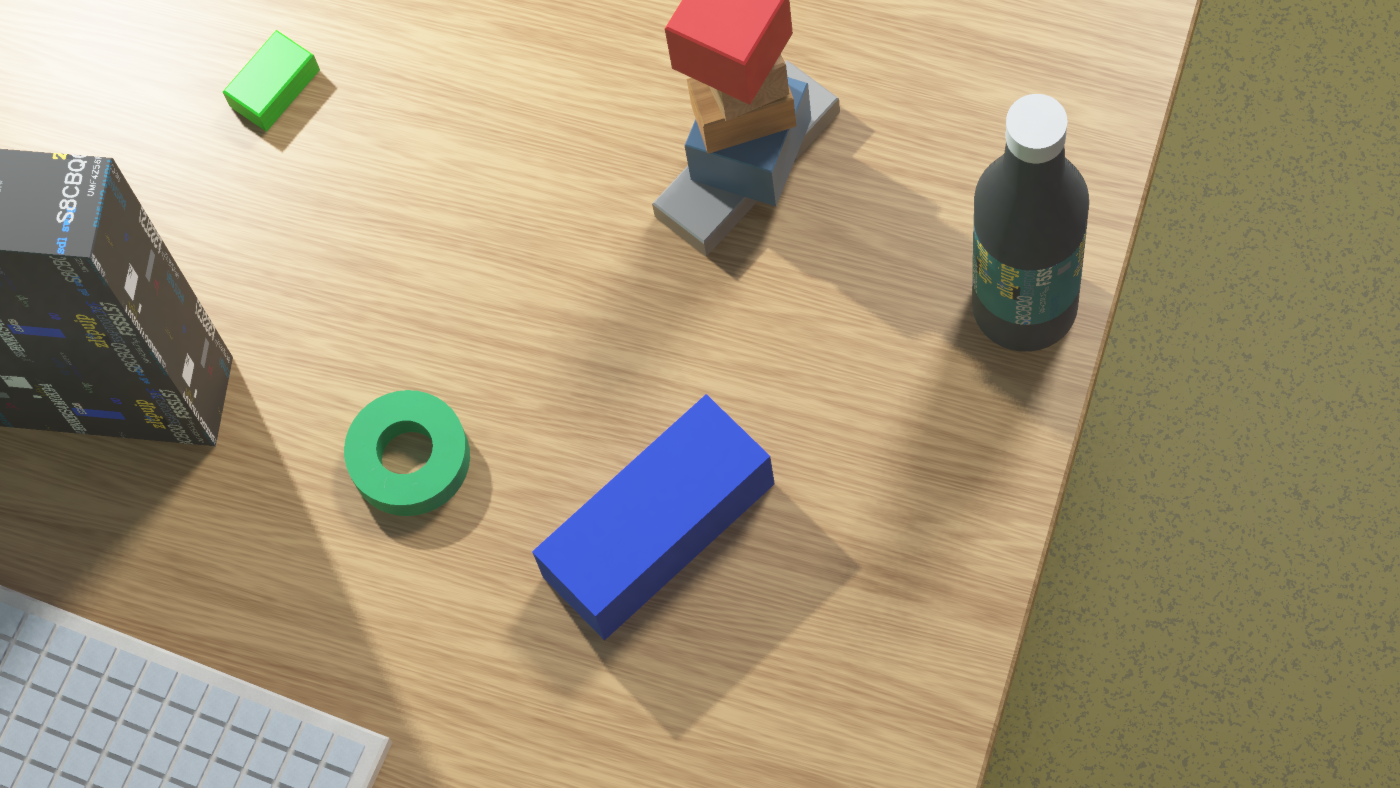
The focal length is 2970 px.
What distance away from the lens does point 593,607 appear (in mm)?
1584

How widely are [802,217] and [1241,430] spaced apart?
2.865ft

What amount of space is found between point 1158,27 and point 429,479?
1.644ft

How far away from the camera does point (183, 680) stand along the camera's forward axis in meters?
1.62

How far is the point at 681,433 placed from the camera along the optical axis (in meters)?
1.62

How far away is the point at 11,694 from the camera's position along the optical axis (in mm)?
1623

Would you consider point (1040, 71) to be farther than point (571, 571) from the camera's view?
Yes

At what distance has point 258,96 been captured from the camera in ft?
5.70

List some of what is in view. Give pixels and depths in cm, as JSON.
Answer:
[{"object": "bottle", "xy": [1029, 232], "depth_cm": 152.8}]

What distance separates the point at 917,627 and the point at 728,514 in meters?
0.12

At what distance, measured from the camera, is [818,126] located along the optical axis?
5.625ft

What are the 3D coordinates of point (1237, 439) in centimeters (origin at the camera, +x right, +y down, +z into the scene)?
(44.8, 3.8, 247.4)

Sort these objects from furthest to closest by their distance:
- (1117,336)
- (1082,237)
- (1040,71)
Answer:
(1117,336) → (1040,71) → (1082,237)

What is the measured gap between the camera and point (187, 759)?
1.60 metres

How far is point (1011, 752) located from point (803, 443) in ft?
2.64

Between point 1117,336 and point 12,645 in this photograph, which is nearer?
point 12,645

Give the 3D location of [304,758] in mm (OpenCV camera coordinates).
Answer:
(-213, 197, 1600)

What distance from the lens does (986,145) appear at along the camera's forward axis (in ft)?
5.63
